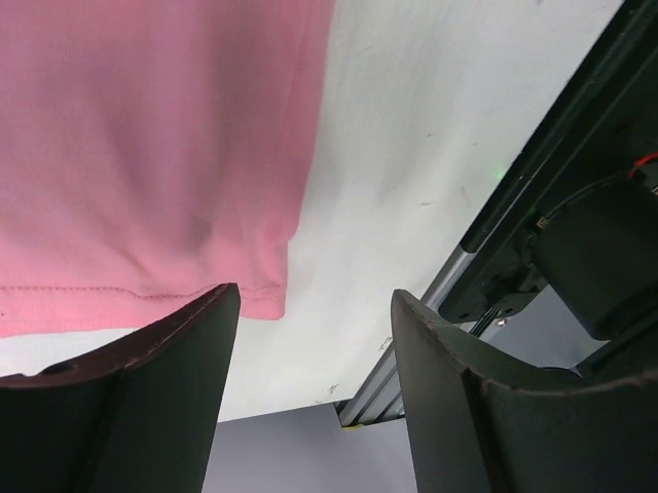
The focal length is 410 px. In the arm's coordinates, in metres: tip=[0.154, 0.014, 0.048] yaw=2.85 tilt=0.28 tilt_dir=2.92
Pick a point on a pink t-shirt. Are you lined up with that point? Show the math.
Pink t-shirt: pixel (158, 118)
Going straight down, the gripper lands at: (291, 224)
Error right in the picture ~ -0.038 m
Error up in the picture ~ 0.057 m
Picture right, in the arm's axes = (cos(yaw), sin(yaw)) = (cos(2.85), sin(2.85)) = (-0.958, 0.287)
Picture up, in the arm's axes = (-sin(yaw), cos(yaw)) = (-0.287, -0.958)
Move = error right * picture right + error up * picture up = -0.038 * (-0.958, 0.287) + 0.057 * (-0.287, -0.958) = (0.020, -0.066) m
New position = tip + move = (0.154, 0.014) + (0.020, -0.066) = (0.174, -0.052) m
Length of the move = sqrt(0.020**2 + (-0.066)**2) = 0.069 m
Lined up (within 0.02 m)? 0.069 >= 0.02, so no
